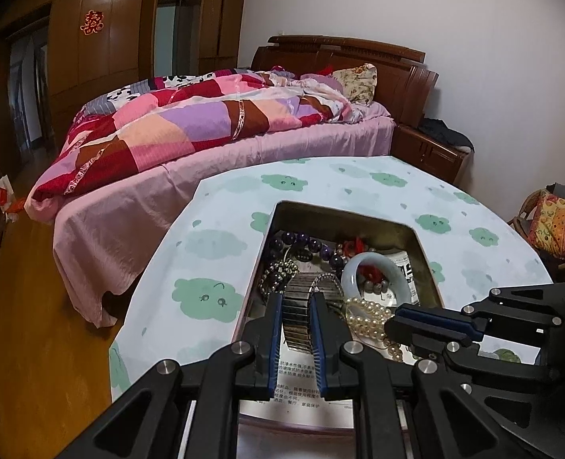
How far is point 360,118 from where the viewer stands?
130.4 cm

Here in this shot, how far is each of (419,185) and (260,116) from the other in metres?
0.725

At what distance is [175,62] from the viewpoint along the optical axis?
8.999ft

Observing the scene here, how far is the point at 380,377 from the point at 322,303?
1.91 inches

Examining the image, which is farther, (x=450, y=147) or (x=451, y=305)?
(x=450, y=147)

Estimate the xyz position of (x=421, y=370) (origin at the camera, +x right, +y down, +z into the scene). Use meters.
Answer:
(0.043, 0.044, 0.058)

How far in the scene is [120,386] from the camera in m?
0.134

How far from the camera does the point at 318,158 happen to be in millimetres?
421

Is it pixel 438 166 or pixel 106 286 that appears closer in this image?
pixel 106 286

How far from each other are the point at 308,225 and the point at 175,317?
15.7 centimetres

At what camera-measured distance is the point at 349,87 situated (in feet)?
4.847

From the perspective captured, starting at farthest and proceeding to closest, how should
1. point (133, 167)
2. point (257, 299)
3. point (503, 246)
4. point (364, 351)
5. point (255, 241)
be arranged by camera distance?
point (133, 167), point (503, 246), point (255, 241), point (257, 299), point (364, 351)

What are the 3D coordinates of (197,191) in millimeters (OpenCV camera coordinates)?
(-125, -56, 342)

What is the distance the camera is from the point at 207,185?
1.124 feet

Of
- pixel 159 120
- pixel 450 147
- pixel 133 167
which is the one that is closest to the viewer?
pixel 133 167

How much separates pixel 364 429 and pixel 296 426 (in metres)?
0.059

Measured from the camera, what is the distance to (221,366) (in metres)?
0.066

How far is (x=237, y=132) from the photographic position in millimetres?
844

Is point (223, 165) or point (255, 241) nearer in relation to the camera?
point (255, 241)

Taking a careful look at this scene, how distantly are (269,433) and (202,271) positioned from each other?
0.473ft

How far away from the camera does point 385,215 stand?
316mm

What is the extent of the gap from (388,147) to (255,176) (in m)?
1.453

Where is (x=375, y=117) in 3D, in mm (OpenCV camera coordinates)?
(611, -754, 1429)
